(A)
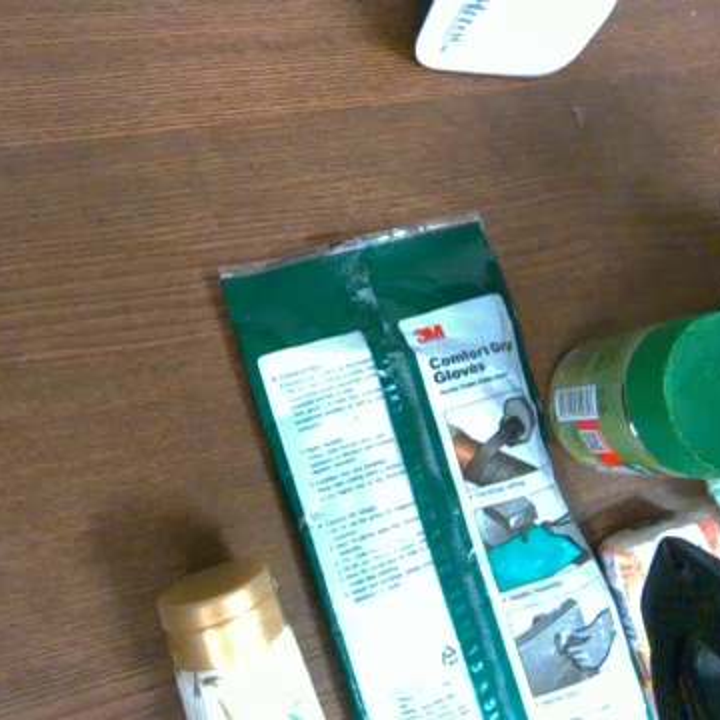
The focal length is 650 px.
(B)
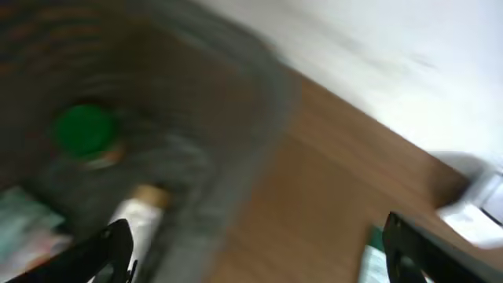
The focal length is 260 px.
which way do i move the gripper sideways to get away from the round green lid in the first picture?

Left

